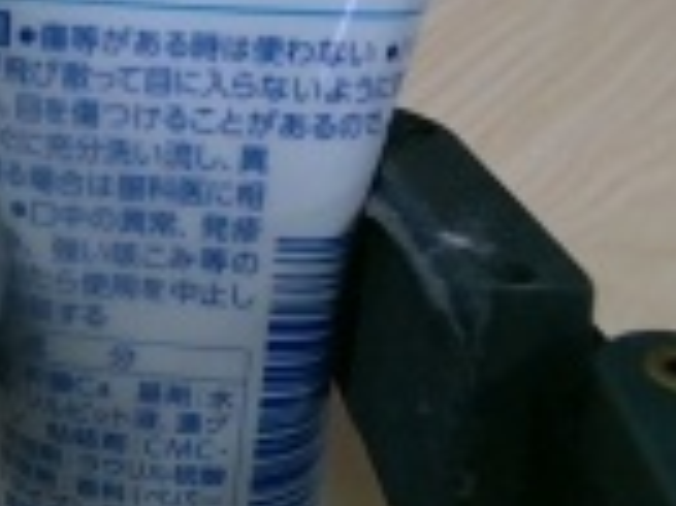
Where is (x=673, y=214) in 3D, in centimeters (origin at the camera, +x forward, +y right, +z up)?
(28.1, 7.3, 1.0)

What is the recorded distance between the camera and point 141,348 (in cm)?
8.5

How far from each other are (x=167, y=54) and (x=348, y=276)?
0.025m

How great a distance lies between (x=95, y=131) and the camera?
0.080 meters

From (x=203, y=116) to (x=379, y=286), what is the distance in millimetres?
20

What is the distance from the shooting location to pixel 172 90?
80 millimetres

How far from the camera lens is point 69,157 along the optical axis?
0.265 feet

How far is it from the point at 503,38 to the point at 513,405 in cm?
24.0

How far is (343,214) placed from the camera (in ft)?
0.287

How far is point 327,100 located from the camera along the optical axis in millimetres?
83

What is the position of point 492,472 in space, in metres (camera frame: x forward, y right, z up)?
(0.084, 0.010, -0.015)

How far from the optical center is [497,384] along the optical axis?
81 millimetres

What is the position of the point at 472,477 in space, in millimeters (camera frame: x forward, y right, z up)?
(83, 8, -15)

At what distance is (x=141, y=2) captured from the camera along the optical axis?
77 mm

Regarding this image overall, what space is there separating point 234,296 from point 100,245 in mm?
11

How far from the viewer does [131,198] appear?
82mm

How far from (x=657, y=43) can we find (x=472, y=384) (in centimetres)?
26.0
